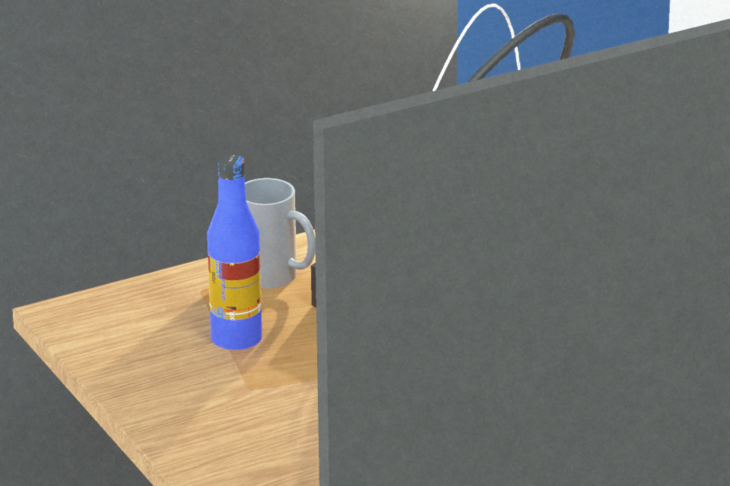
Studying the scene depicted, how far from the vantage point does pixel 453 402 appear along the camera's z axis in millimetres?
2887

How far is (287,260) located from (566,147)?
0.870m

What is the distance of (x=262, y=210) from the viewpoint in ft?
11.792

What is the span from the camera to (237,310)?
3.493 meters

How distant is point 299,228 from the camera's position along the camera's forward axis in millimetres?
4033

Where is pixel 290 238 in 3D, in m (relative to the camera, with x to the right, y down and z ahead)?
(-0.089, -0.005, 3.631)

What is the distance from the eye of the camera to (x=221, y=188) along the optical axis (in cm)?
343.9

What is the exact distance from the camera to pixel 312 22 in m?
3.902

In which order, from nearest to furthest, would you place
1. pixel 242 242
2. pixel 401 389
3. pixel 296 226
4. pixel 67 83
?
pixel 401 389 < pixel 242 242 < pixel 67 83 < pixel 296 226

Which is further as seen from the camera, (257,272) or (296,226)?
(296,226)

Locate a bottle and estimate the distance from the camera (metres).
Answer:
[234,263], 3.462 metres

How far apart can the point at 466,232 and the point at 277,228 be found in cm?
82.8

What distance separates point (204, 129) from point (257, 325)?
453mm

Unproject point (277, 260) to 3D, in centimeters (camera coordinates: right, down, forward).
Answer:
(-10.4, 2.1, 363.0)

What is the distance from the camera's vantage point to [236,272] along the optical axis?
136.55 inches

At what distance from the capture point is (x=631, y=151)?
2.862m

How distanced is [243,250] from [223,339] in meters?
0.120

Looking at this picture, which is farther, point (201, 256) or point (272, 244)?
point (201, 256)
